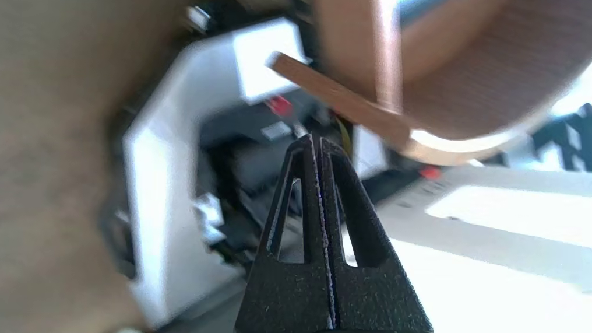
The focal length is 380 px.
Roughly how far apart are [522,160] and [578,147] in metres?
0.114

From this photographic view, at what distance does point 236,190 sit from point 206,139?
0.178m

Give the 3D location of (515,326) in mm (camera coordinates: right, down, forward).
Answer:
(136, 100, 241)

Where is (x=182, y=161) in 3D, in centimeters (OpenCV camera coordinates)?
(-16.5, -0.8, 54.2)

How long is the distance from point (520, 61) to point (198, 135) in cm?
39.4

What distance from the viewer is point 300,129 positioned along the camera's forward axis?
26.21 inches

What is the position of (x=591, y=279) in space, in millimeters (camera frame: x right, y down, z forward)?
(158, 60, 208)

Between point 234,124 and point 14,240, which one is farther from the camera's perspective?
point 14,240

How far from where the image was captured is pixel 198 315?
0.278m

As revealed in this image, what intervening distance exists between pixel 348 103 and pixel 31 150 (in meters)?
0.637

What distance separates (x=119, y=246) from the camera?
0.581 meters

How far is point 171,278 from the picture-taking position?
2.127ft

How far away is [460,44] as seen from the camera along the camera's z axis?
356 millimetres

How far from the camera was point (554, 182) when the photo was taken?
32.4 centimetres

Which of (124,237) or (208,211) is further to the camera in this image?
(208,211)

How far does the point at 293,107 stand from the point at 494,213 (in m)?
0.361

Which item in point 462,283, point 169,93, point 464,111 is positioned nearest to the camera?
point 462,283

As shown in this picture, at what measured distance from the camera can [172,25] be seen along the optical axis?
0.686 meters

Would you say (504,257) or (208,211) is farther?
(208,211)

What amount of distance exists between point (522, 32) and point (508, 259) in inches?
8.78

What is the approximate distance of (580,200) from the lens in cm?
29.1

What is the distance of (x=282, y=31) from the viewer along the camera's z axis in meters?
0.536

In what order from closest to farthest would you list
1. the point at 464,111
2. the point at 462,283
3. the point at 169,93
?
1. the point at 462,283
2. the point at 464,111
3. the point at 169,93
